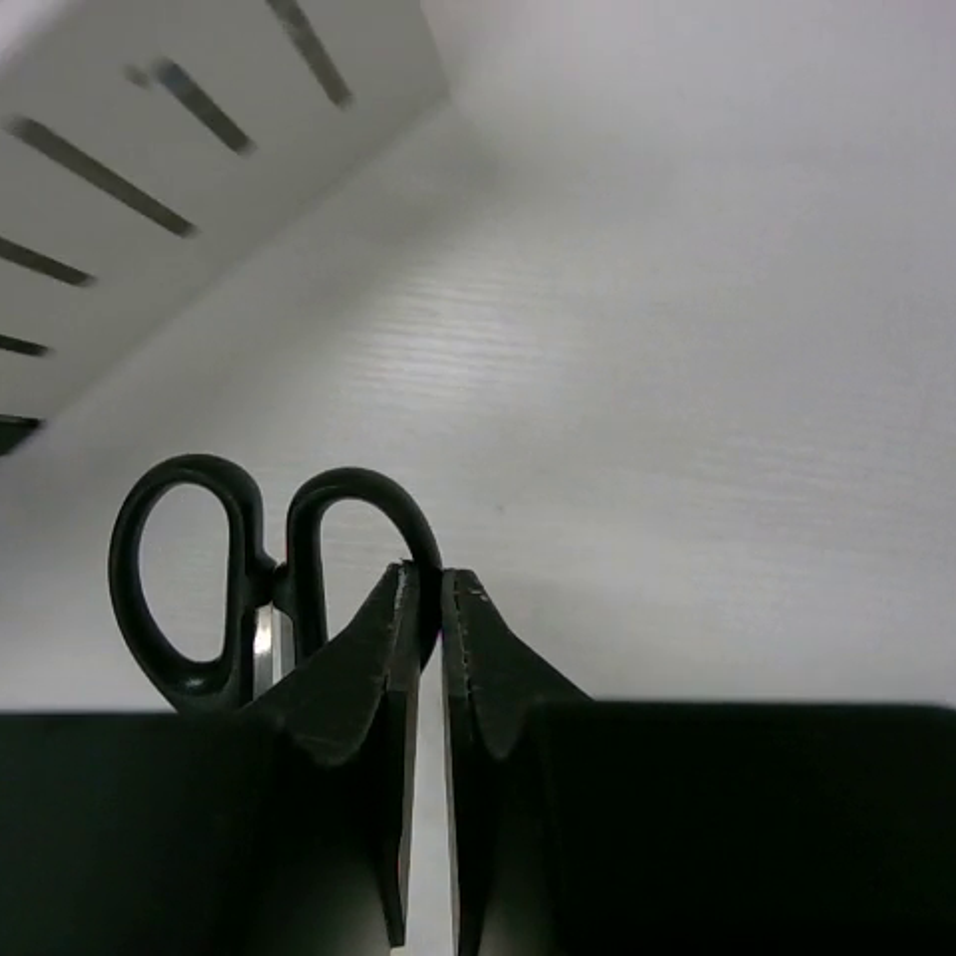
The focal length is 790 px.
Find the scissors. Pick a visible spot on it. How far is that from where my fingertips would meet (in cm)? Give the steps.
Where the fingertips would meet: pixel (429, 584), depth ≈ 14.9 cm
Scissors: pixel (261, 586), depth ≈ 15.0 cm
Ahead = object depth - fingertip depth = 15.0 - 14.9 = 0.1 cm
Right of the fingertips ≈ -3.2 cm
Down from the fingertips ≈ 0.1 cm
Total distance = √(ahead² + right² + down²) = √(0.1² + (-3.2)² + 0.1²) = 3.2 cm
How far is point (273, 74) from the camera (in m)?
0.202
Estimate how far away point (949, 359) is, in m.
0.232
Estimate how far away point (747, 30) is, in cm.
24.6
